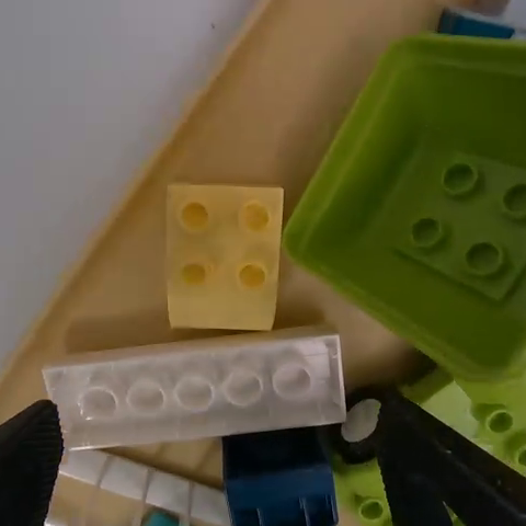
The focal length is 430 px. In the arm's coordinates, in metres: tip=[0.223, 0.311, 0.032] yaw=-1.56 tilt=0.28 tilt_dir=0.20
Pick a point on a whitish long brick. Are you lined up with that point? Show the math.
Whitish long brick: pixel (195, 392)
Spot straight below the gripper: (226, 351)
Gap right in the picture: about -0.010 m
Gap up in the picture: about -0.015 m
Picture right, in the arm's axes = (cos(yaw), sin(yaw)) = (cos(-1.56), sin(-1.56)) = (0.011, -1.000)
Picture up, in the arm's axes = (-sin(yaw), cos(yaw)) = (1.000, 0.011)
Move = gap right * picture right + gap up * picture up = -0.010 * (0.011, -1.000) + (-0.015) * (1.000, 0.011) = (-0.015, 0.010) m
Target = tip + move = (0.223, 0.311) + (-0.015, 0.010) = (0.208, 0.321) m
Length of the move = sqrt((-0.015)^2 + 0.010^2) = 0.018 m
Lined up (within 0.02 m)? 0.018 < 0.02, so yes
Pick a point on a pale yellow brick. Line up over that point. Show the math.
Pale yellow brick: pixel (225, 258)
Spot straight below the gripper: (226, 351)
Gap right in the picture: about 0.000 m
Gap up in the picture: about 0.030 m
Picture right, in the arm's axes = (cos(yaw), sin(yaw)) = (cos(-1.56), sin(-1.56)) = (0.011, -1.000)
Picture up, in the arm's axes = (-sin(yaw), cos(yaw)) = (1.000, 0.011)
Move = gap right * picture right + gap up * picture up = 0.000 * (0.011, -1.000) + 0.030 * (1.000, 0.011) = (0.030, 0.000) m
Target = tip + move = (0.223, 0.311) + (0.030, 0.000) = (0.253, 0.311) m
Length of the move = sqrt(0.030^2 + 0.000^2) = 0.030 m
Already lined up (within 0.02 m)? 0.030 >= 0.02, so no
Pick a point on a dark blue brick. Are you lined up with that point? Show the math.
Dark blue brick: pixel (279, 482)
Spot straight below the gripper: (226, 351)
Gap right in the picture: about 0.017 m
Gap up in the picture: about -0.036 m
Picture right, in the arm's axes = (cos(yaw), sin(yaw)) = (cos(-1.56), sin(-1.56)) = (0.011, -1.000)
Picture up, in the arm's axes = (-sin(yaw), cos(yaw)) = (1.000, 0.011)
Move = gap right * picture right + gap up * picture up = 0.017 * (0.011, -1.000) + (-0.036) * (1.000, 0.011) = (-0.036, -0.017) m
Target = tip + move = (0.223, 0.311) + (-0.036, -0.017) = (0.187, 0.294) m
Length of the move = sqrt((-0.036)^2 + (-0.017)^2) = 0.040 m
Lined up (within 0.02 m)? 0.040 >= 0.02, so no
